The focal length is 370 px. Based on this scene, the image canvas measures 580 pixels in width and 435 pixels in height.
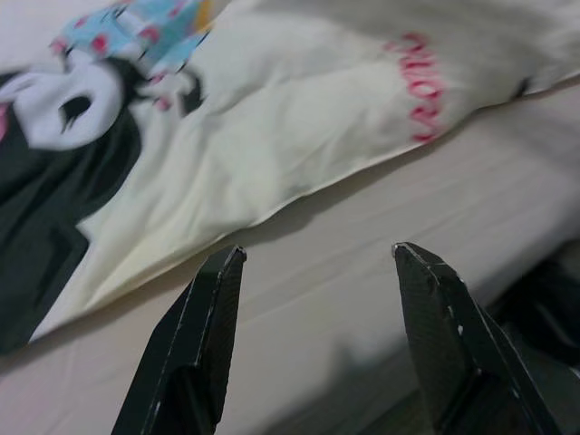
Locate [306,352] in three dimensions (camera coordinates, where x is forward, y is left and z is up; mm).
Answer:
(201, -8, -71)

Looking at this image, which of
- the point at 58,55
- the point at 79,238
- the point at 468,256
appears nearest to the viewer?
the point at 79,238

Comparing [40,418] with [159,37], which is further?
[159,37]

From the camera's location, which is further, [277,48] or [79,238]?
[277,48]

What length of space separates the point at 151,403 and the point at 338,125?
0.212 metres

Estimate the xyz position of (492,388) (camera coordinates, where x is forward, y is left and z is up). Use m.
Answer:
(0.066, -0.035, -0.030)

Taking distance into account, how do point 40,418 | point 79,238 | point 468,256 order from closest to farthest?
point 40,418 < point 79,238 < point 468,256

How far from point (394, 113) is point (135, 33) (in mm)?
203

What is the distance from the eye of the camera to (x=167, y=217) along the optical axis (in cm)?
21.4

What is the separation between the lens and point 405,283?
10.3cm

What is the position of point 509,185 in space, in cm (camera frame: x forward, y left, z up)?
(25.8, -15.1, 2.4)

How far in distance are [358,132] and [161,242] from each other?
141mm

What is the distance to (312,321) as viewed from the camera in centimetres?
20.8

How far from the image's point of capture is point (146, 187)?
21.9 centimetres

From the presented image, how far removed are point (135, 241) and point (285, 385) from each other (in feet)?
0.372

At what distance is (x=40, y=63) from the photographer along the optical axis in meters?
0.258

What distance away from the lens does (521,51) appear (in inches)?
10.64

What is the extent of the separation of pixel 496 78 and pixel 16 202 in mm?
323

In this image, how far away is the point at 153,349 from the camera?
0.070 m

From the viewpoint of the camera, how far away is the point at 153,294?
8.29 inches

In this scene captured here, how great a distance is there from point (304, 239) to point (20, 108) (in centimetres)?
19.0

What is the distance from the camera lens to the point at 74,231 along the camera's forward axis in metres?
0.207

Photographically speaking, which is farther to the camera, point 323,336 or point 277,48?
point 277,48
